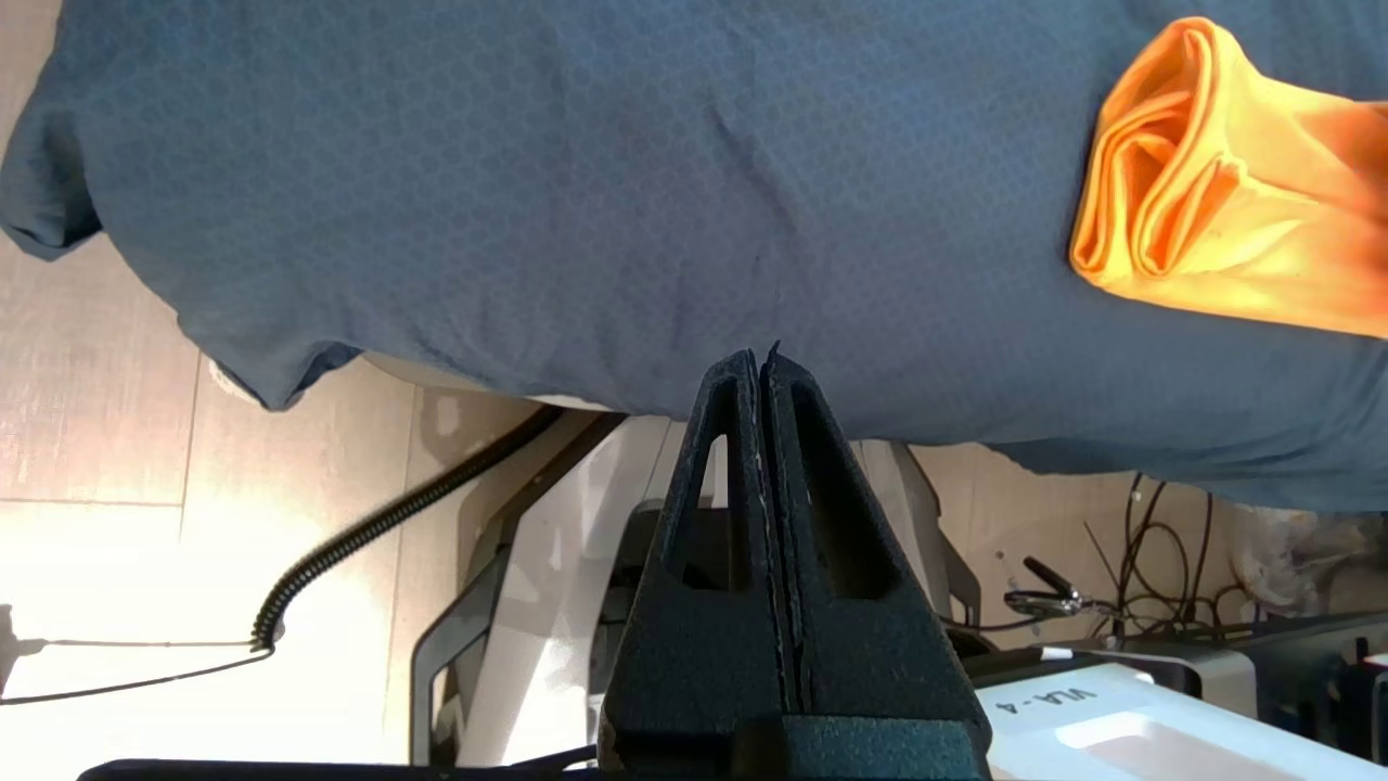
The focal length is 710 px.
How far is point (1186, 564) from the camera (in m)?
1.26
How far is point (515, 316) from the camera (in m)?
0.29
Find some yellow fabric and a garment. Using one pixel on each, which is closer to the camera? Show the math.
Yellow fabric: pixel (1231, 226), depth: about 36.1 cm
Garment: pixel (542, 196), depth: about 25.7 cm
Comparison: 25.7 < 36.1
Closer to the camera: garment
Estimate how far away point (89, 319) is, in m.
0.69
